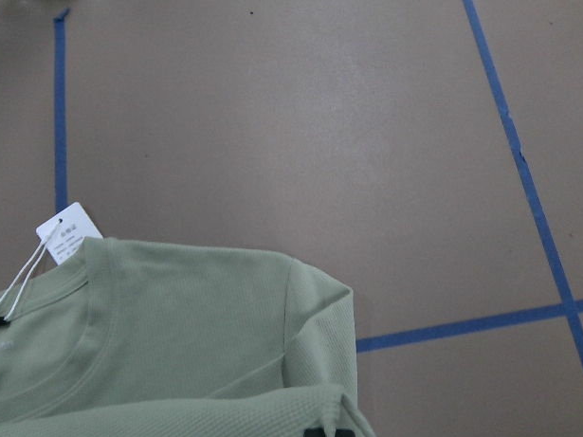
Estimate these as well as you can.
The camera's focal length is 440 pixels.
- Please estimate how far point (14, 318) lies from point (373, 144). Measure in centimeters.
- about 32.5 cm
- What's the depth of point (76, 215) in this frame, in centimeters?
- about 36.7 cm
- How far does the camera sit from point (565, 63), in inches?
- about 16.4 in
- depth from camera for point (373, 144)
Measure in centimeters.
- about 39.0 cm
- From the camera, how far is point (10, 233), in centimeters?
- about 36.2 cm
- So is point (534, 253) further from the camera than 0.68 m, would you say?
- nope
